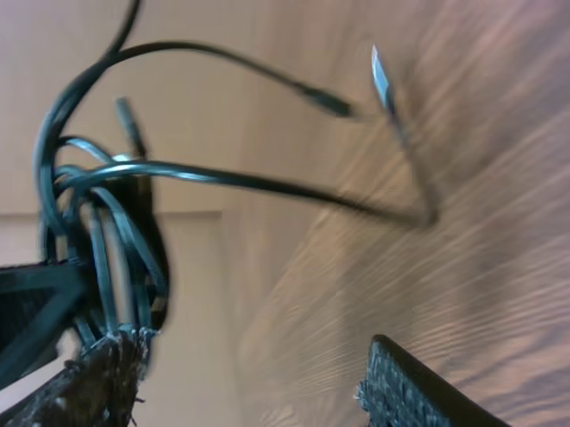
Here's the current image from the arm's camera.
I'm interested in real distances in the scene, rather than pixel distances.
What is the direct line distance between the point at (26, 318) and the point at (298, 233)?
~32.5 cm.

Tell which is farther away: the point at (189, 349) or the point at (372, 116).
The point at (189, 349).

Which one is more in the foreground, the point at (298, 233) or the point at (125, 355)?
The point at (125, 355).

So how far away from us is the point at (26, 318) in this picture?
~19.0 cm.

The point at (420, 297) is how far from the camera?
~25.3 cm.

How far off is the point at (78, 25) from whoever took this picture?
~56.6 cm.

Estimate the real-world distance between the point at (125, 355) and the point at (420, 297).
~21.2 cm.

